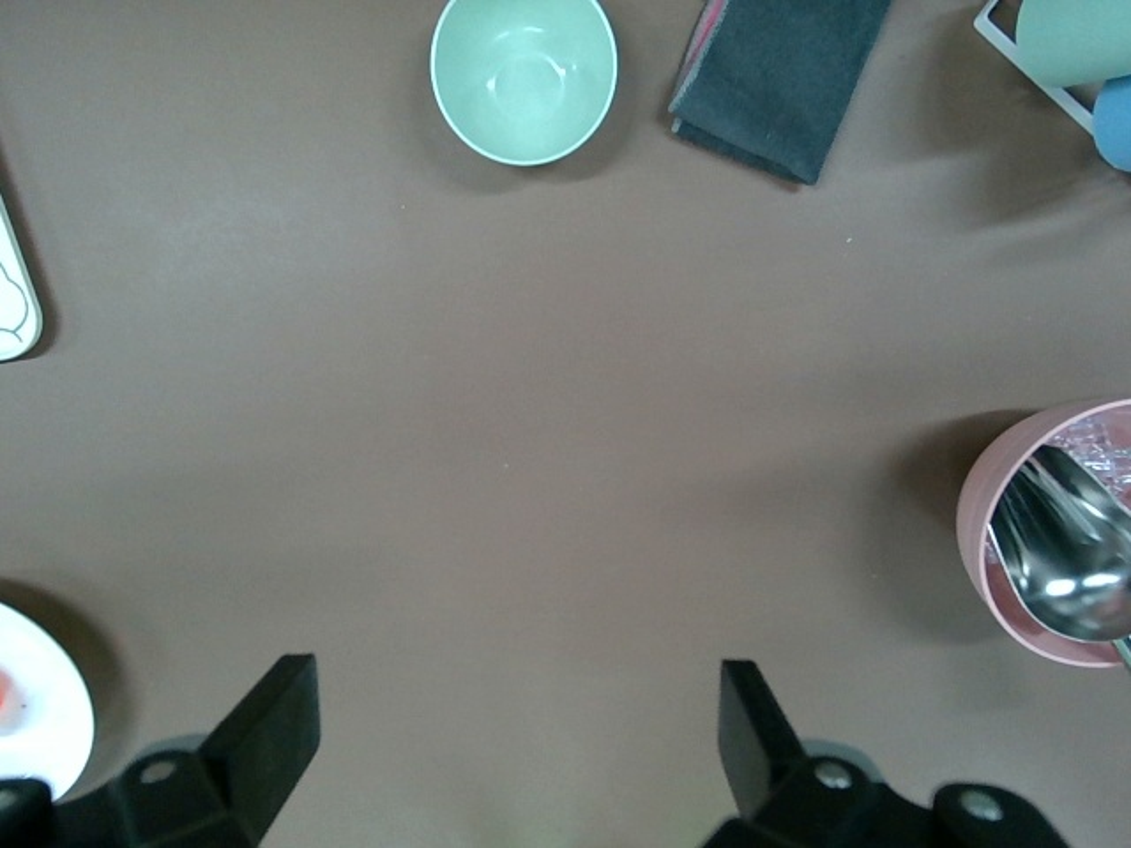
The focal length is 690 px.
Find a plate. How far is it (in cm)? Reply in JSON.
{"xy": [43, 698], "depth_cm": 59.2}
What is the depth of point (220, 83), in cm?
48.9
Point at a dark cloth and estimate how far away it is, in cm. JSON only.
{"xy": [778, 80], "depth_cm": 46.7}
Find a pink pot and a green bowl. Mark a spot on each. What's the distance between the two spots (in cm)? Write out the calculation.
Pink pot: at (990, 529), depth ≈ 50.9 cm
Green bowl: at (525, 73), depth ≈ 47.6 cm
Gap across the image ≈ 47.5 cm
Depth gap = 50.9 − 47.6 = 3.3 cm
Distance = √(gap across the image² + depth gap²) = √(47.5² + 3.3²) = 47.6 cm
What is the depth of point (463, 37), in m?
0.451
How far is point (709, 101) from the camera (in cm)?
46.5
